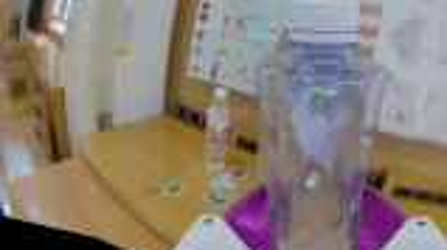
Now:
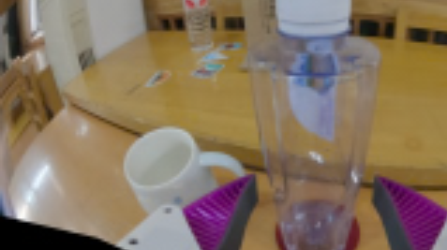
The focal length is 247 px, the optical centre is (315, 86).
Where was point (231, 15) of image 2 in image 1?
[245, 136]
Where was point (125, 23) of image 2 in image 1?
[145, 100]
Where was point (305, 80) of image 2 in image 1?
moved
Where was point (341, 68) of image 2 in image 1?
moved
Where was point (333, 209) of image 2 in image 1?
moved
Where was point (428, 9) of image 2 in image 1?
[418, 171]
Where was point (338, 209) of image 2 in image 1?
moved
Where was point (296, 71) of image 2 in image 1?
moved
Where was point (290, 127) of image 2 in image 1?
moved
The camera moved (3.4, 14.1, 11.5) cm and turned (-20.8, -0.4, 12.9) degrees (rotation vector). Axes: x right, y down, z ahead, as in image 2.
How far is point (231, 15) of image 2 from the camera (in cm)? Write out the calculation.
Same point in image 1: (245, 136)
Lens distortion: too large to triangulate
Depth ≈ 71.6 cm
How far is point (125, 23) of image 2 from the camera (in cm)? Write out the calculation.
Same point in image 1: (145, 100)
Lens distortion: too large to triangulate
Depth ≈ 66.0 cm
